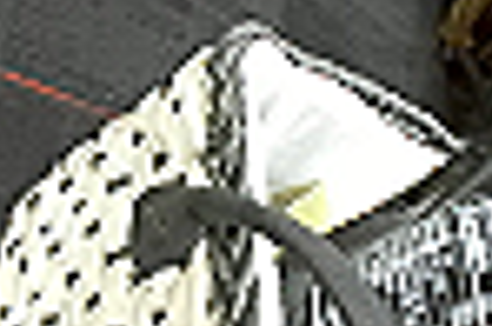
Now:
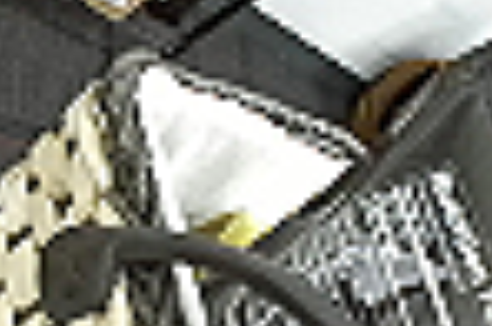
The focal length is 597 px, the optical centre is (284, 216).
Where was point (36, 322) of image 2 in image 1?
[123, 266]
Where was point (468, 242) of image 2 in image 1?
out of view
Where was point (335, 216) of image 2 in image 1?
[426, 217]
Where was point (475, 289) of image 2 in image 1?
out of view
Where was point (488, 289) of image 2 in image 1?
out of view
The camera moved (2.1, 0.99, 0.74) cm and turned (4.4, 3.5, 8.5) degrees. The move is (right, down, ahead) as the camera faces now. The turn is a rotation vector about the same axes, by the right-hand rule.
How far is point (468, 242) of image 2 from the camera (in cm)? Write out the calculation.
Match in image 1: out of view, so can't triangulate
Depth ≈ 19.0 cm
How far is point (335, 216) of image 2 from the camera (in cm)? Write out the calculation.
Match in image 1: (426, 217)
Lens distortion: small
With the camera's turn undone = (426, 217) rotated by (-4.4, -3.5, -8.5) degrees = (390, 244)
Disparity in x = 390 - 335 = 55 px
Pixels from centre = 390 - 284 = 106 px
Depth = (focal length · move right - pixels from centre · move ahead) / disparity = (597 · 2.1 - 106 · 0.74) / 55 = (1253.7 - 78.44) / 55 = 1175.26 / 55 = 21.4 cm
